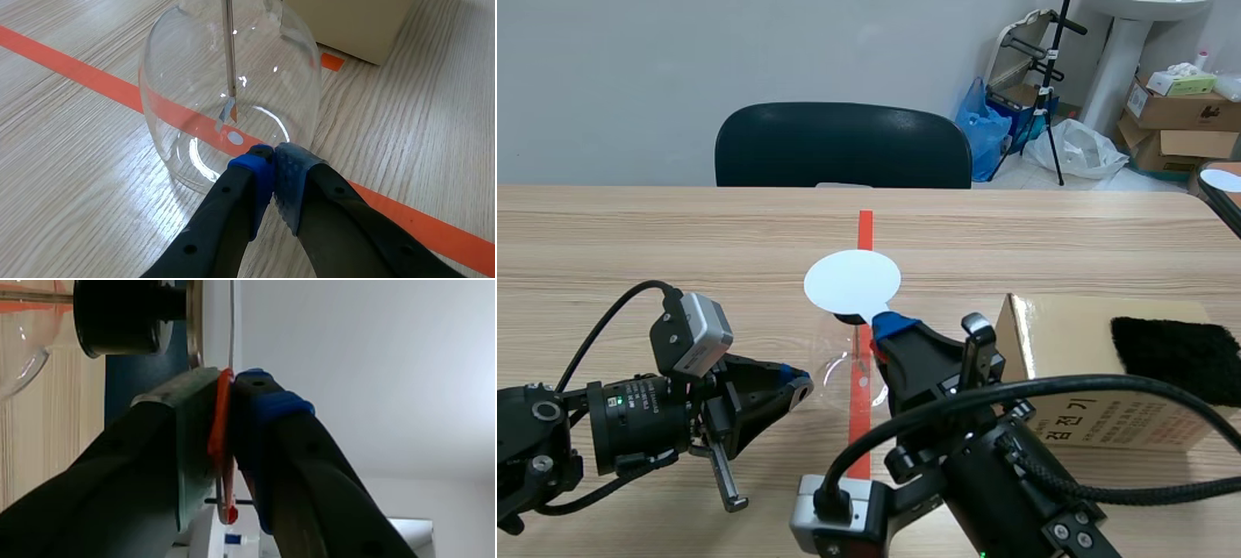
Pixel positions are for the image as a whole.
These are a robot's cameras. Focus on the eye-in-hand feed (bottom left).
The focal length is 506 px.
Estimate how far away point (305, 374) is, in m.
1.733
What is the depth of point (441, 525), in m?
2.482
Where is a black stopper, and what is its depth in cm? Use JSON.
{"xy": [125, 299], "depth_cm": 15.6}
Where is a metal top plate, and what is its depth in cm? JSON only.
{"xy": [199, 299], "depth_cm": 15.1}
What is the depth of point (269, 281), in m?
1.327
